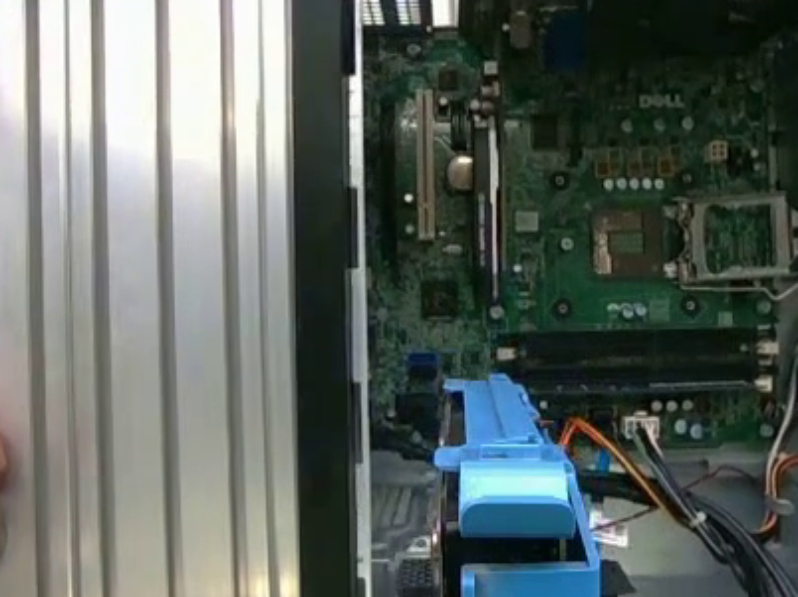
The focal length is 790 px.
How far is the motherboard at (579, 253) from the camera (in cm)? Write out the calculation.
Real span ≈ 20.1 cm
Opposite edges: (579, 68), (579, 415)
Span in pixels = 415 − 68 = 347 px
Distance from the camera = focal length × real span / span in pixels = 790 × 20.1 / 347 = 45.8 cm
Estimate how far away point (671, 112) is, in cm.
46.1
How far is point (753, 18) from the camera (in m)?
0.360
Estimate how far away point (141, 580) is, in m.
0.472
